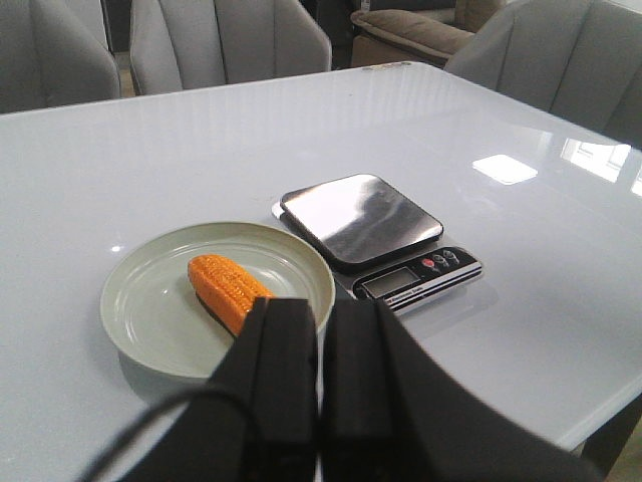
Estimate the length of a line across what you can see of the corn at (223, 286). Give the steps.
Physical size ≈ 4.4 cm
Opposite edges: (206, 305), (242, 267)
Size in pixels = √((242 − 206)² + (305 − 267)²) = 52 px
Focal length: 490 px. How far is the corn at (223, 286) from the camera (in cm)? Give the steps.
Distance from the camera = focal length × physical size ÷ size in pixels = 490 × 4.4 ÷ 52 = 41.5 cm
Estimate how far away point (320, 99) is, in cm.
92.6
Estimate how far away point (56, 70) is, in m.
0.992
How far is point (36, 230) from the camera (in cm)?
53.6
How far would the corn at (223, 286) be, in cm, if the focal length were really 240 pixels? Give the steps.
Distance from the camera = focal length × physical size ÷ size in pixels = 240 × 4.4 ÷ 52 = 20.3 cm
